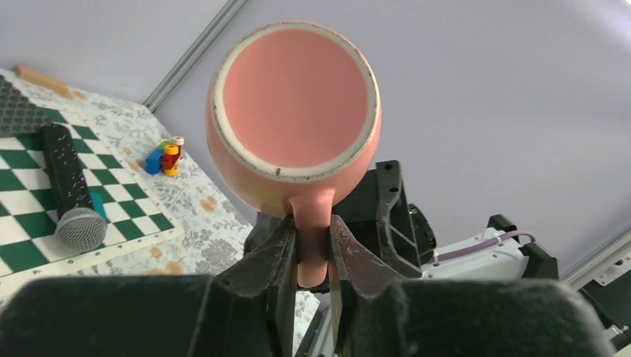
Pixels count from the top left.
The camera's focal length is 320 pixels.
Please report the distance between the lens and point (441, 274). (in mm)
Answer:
~391 millimeters
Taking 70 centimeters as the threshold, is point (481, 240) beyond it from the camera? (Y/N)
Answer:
N
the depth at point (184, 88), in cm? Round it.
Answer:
~88 centimeters
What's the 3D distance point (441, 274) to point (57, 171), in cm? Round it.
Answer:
~52 centimeters
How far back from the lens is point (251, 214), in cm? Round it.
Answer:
~84 centimeters
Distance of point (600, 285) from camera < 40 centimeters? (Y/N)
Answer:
N
